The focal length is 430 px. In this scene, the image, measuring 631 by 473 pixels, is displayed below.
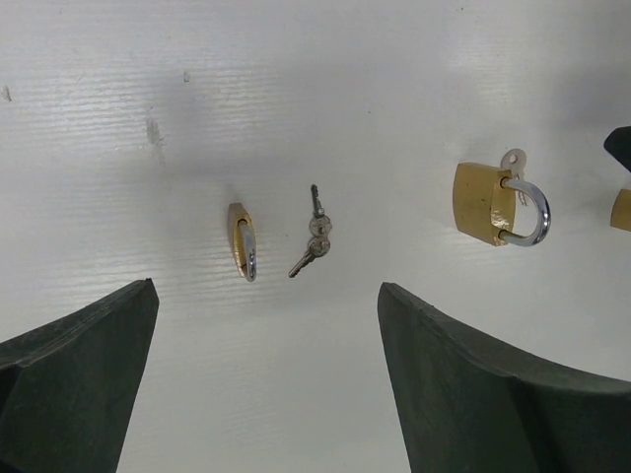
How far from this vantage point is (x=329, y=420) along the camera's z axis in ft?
1.064

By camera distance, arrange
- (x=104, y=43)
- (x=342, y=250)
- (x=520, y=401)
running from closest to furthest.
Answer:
(x=520, y=401), (x=104, y=43), (x=342, y=250)

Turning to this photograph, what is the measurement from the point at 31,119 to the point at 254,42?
127mm

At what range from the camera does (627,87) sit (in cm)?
31.8

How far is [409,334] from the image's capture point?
11.5 centimetres

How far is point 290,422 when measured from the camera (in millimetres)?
314

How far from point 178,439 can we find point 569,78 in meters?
0.366

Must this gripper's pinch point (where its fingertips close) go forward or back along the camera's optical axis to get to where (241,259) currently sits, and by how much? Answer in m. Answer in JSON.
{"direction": "forward", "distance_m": 0.089}

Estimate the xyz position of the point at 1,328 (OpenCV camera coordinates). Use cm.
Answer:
(-18.6, 5.5, 23.6)

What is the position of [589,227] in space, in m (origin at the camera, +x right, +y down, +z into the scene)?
(0.209, -0.007, 0.344)

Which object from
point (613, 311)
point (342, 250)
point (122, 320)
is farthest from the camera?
point (613, 311)

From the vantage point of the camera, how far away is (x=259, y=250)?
27.1 centimetres

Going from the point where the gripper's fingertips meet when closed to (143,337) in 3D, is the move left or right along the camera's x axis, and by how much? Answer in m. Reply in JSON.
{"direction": "left", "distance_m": 0.038}

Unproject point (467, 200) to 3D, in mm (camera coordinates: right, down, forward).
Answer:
(97, -23, 284)

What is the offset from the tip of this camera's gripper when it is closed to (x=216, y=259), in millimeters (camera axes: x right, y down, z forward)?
(-46, -4, 115)

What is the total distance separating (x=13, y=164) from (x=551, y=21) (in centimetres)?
33.6

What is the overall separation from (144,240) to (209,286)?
49 mm

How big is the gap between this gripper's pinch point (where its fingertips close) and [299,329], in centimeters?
15.3

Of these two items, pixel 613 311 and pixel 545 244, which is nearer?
pixel 545 244

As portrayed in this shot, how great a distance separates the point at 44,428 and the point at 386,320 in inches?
3.84

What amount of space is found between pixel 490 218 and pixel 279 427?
0.678ft

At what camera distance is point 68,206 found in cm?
23.0

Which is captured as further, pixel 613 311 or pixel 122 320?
pixel 613 311

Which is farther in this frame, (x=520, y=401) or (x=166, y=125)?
(x=166, y=125)

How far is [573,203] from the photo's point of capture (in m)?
0.333

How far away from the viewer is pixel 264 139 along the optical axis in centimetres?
25.3

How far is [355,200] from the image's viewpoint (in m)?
0.281
